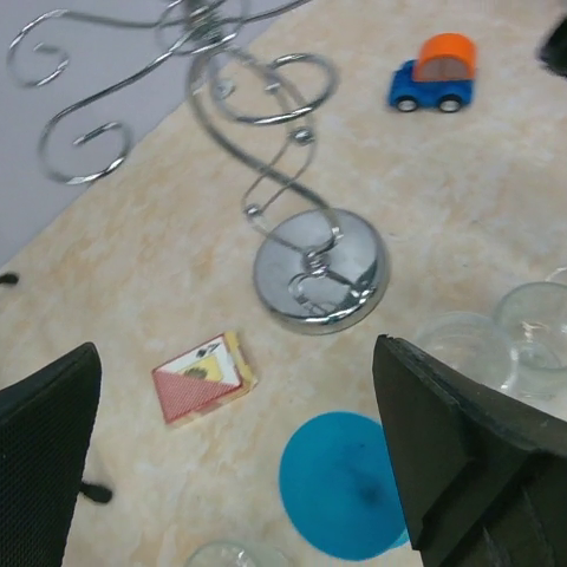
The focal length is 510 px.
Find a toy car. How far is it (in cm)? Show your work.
Position in the image: (435, 77)
Edges: (396, 71), (473, 73)
Span in the image = sqrt((473 - 396)**2 + (73 - 71)**2) = 77 px
True span ~ 9.2 cm
Distance from the camera = focal length * true span / span in the image = 510 * 9.2 / 77 = 60.9 cm
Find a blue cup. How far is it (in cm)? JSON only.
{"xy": [337, 478], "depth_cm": 31.7}
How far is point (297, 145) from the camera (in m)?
0.653
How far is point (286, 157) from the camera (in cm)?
65.1
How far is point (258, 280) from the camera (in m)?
0.558
